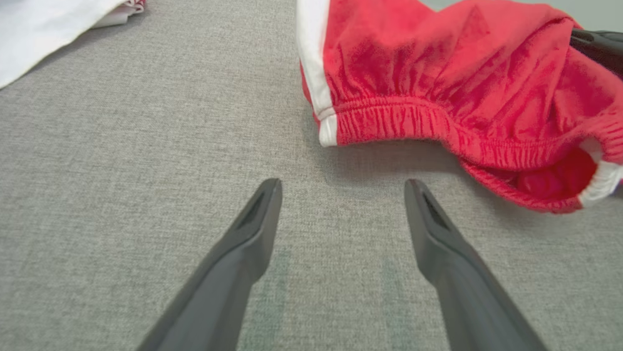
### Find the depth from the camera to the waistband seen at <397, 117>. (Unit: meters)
0.131 meters

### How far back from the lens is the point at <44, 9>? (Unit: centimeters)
19.4 centimeters

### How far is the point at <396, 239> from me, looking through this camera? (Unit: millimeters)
142 millimeters

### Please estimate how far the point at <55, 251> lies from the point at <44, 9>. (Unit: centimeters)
16.4 centimeters

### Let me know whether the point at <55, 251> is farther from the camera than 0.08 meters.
yes

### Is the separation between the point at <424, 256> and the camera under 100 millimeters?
yes

